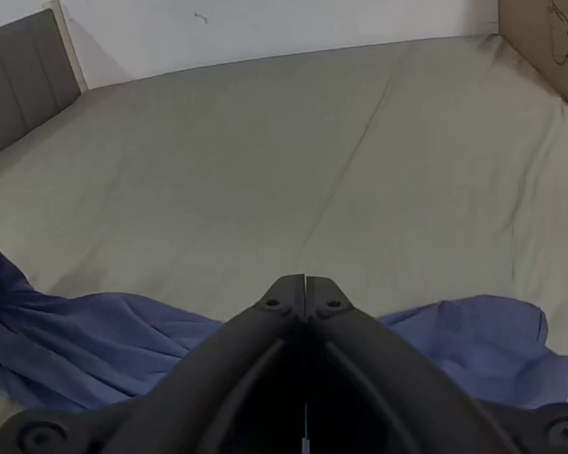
Give me the depth of pixel x=116, y=51. No need to be exact.
=> 1213 mm from the camera.
From where the camera stands, is pixel x=187, y=85 or pixel x=128, y=283 closer?
=> Pixel x=128, y=283, by the look of it.
Compute the depth of pixel x=179, y=374 in camera coordinates. No need to be exact.
=> Depth: 72 mm.
If you measured from the camera, would pixel x=235, y=154 or pixel x=406, y=232 be closer?
=> Pixel x=406, y=232 is closer.
How much distance separates the camera from pixel x=353, y=372? No need to be exact.
=> Its depth is about 76 mm.
